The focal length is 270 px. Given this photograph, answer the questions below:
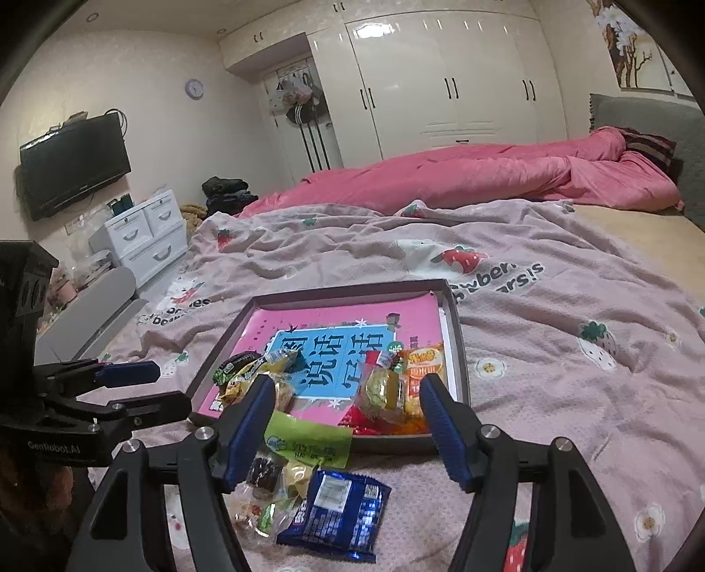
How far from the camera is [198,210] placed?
1.589 m

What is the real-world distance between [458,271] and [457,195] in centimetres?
38.5

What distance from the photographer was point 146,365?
0.175m

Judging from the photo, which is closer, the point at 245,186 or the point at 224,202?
the point at 224,202

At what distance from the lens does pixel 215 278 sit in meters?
0.564

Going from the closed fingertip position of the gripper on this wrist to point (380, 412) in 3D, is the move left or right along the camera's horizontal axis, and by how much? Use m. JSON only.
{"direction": "right", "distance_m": 0.023}

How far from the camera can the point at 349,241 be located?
581mm

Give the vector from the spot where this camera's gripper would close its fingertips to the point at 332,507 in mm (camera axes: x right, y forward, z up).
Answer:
(-12, 21, -102)

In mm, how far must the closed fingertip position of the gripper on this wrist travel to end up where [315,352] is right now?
205

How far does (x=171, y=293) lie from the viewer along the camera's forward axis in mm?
572

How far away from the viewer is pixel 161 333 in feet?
1.352

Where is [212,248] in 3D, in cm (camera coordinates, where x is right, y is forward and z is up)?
(-40.7, 71.8, 17.5)

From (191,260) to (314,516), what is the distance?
2.551 feet

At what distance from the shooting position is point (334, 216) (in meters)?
0.643

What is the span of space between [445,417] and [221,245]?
78.7 centimetres

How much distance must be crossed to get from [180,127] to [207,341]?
7.539 ft

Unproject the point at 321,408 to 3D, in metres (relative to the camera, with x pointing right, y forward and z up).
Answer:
(-0.028, 0.258, -0.101)

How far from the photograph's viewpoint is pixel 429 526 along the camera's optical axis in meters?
0.141

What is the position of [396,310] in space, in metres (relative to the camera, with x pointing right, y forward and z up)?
(0.064, 0.361, -0.004)

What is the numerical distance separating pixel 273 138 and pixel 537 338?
3631 millimetres

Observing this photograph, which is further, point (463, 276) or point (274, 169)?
point (274, 169)

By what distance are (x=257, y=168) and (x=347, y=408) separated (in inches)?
123.05

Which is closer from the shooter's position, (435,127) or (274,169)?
(435,127)

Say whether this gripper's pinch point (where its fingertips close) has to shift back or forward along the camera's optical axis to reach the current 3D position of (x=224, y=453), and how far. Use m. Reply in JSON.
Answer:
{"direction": "back", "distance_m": 0.062}

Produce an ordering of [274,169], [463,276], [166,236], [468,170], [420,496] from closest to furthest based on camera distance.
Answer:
[420,496] → [463,276] → [468,170] → [166,236] → [274,169]

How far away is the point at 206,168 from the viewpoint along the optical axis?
195.1cm

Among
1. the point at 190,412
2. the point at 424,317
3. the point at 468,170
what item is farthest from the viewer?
the point at 468,170
